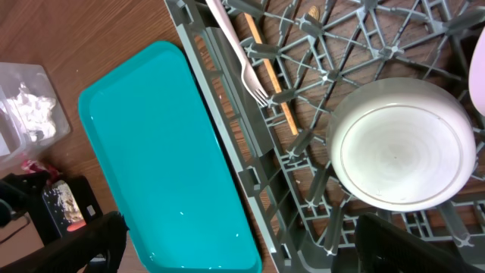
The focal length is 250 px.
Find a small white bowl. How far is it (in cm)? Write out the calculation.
Location: (402, 139)
Edges: (390, 78), (411, 210)
Size in the image = √((411 - 390)² + (210 - 78)²) = 134 px
Physical size ≈ 10.8 cm
Distance from the camera = focal length · physical size / size in the image = 250 · 10.8 / 134 = 20.1 cm
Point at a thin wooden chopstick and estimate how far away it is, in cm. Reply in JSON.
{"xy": [250, 19], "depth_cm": 27.8}
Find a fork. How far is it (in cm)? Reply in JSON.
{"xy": [251, 83], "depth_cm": 30.3}
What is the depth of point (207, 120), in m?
0.380
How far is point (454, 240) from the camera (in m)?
0.192
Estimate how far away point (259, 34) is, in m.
0.286
